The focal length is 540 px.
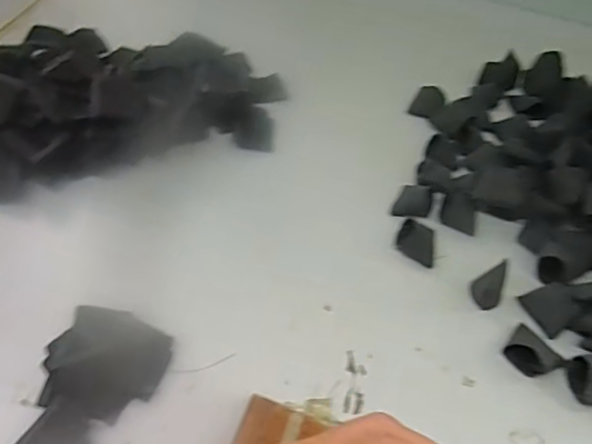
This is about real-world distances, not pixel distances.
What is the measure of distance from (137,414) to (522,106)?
553 mm

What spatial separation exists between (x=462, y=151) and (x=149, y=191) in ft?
1.12

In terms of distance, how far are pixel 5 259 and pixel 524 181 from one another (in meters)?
0.51

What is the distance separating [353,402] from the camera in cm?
43.0

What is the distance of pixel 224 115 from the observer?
59.9 centimetres

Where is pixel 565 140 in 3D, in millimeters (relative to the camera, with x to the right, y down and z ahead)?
(282, -86, 606)

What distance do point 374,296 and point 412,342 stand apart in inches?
1.99

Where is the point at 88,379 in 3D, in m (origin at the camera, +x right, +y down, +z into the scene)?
(-0.159, 0.121, 0.395)

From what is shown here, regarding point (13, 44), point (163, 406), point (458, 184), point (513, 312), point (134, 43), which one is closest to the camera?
point (163, 406)

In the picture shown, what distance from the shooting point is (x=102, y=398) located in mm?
395

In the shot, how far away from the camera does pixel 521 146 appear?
606 millimetres

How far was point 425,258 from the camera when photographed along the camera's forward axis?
1.708 ft

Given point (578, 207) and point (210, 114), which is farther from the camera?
point (210, 114)

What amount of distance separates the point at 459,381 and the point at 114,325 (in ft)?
0.93

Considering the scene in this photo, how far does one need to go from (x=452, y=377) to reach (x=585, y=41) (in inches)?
20.87

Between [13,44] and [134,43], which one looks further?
[134,43]

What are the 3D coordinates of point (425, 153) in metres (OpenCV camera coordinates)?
(0.138, -0.073, 0.604)

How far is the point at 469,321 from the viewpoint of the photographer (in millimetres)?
490

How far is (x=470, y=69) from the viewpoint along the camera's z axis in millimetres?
689

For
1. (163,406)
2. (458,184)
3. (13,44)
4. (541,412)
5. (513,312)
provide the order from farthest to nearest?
1. (13,44)
2. (458,184)
3. (513,312)
4. (541,412)
5. (163,406)

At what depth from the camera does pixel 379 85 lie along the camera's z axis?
2.229ft

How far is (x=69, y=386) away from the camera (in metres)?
0.39

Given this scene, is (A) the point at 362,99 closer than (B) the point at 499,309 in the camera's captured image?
No
